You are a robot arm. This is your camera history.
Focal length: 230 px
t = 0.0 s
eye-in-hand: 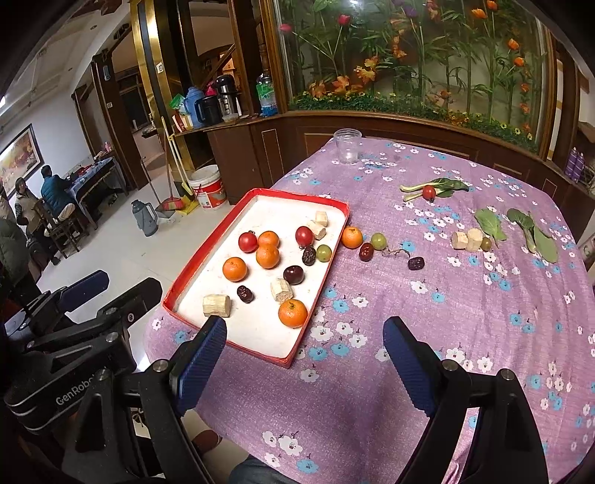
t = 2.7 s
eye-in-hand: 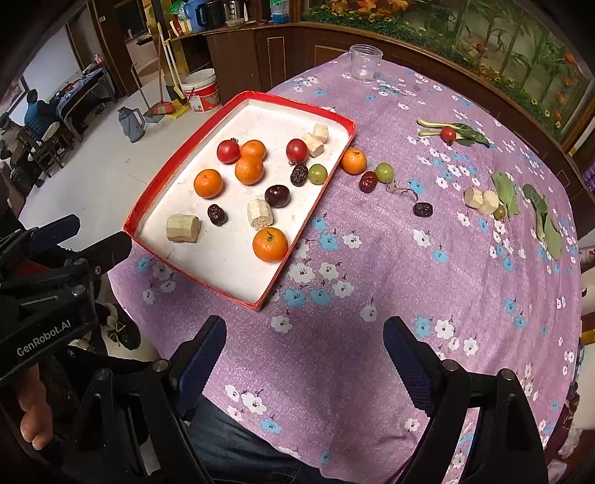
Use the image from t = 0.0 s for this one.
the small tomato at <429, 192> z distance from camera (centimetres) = 42.9
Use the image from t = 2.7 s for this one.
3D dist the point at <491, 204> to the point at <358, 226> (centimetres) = 22.2
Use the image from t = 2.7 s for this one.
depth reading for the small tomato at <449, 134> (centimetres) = 31.9
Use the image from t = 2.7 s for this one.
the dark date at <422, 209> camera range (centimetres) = 25.9
